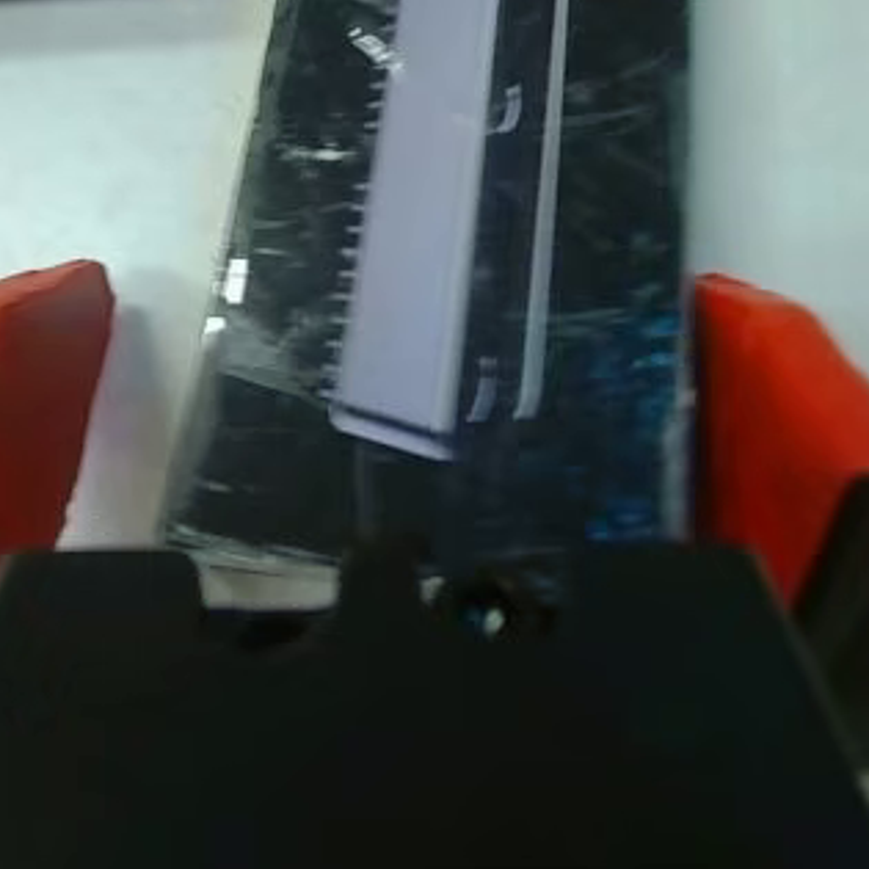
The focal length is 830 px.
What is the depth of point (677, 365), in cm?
8.8
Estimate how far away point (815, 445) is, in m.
0.081
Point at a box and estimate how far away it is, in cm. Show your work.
Pixel: (445, 368)
Edge pixels: (248, 164), (680, 179)
Size in the image = sqrt((680 - 248)**2 + (179 - 164)**2) = 432 px
Physical size ~ 5.0 cm
Depth = focal length * physical size / size in the image = 830 * 5.0 / 432 = 9.6 cm
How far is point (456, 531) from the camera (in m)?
0.083
